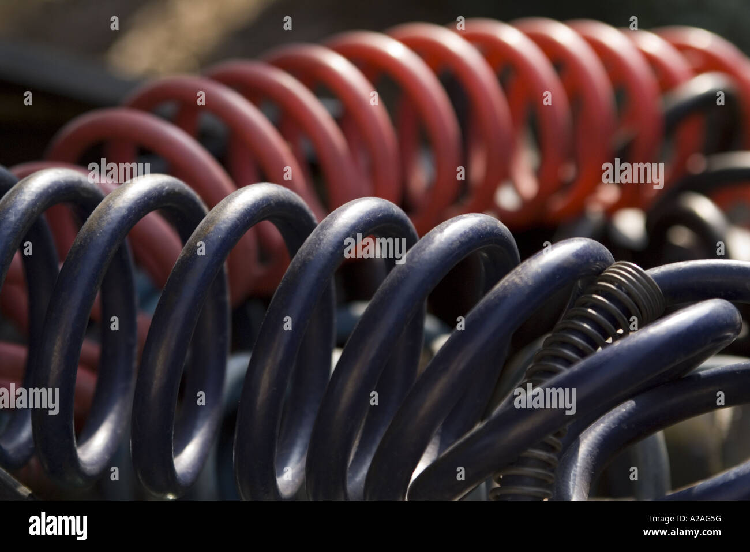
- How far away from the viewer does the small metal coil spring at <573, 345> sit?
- 38.8 centimetres.
